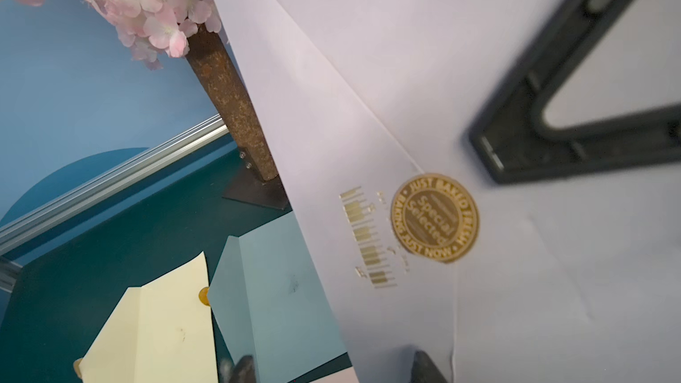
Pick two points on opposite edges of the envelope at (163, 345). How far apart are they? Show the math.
Real size ≈ 15.3 cm
Edges: (86, 353), (213, 340)
Size in pixels = √((213 − 86)² + (353 − 340)²) = 128 px
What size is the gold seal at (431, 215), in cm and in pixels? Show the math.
Real size ≈ 2.4 cm
Edges: (392, 202), (477, 230)
Size in pixels = √((477 − 392)² + (230 − 202)²) = 89 px
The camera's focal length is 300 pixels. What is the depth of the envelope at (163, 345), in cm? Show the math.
Distance from the camera = focal length × real size ÷ size in pixels = 300 × 15.3 ÷ 128 = 35.9 cm
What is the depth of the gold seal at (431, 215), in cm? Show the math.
Distance from the camera = focal length × real size ÷ size in pixels = 300 × 2.4 ÷ 89 = 8.1 cm
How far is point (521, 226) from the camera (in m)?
0.069
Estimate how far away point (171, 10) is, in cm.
27.0
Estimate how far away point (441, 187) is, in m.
0.080
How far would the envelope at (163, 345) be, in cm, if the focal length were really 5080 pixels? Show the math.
Distance from the camera = focal length × real size ÷ size in pixels = 5080 × 15.3 ÷ 128 = 607.2 cm
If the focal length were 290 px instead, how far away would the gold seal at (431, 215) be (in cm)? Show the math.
Distance from the camera = focal length × real size ÷ size in pixels = 290 × 2.4 ÷ 89 = 7.8 cm
